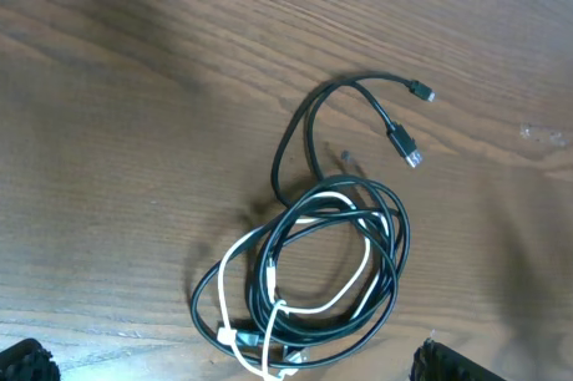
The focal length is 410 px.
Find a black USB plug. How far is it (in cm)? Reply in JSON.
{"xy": [402, 142], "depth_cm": 36.5}
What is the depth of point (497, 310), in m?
0.42
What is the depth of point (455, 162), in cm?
40.0
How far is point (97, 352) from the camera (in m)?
0.26
